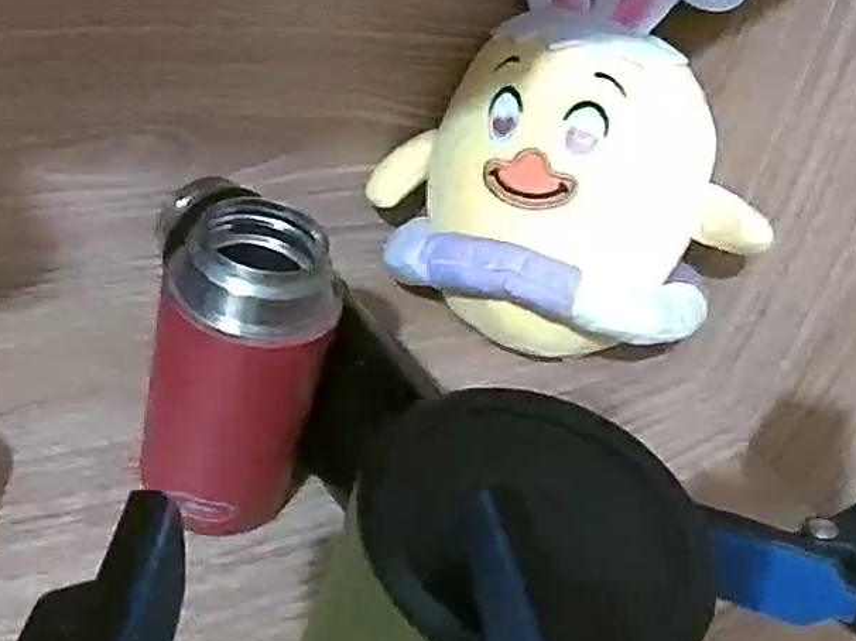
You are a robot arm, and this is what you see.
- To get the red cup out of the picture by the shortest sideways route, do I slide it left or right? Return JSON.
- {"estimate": "left"}
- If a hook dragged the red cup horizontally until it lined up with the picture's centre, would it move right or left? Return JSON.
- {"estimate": "right"}
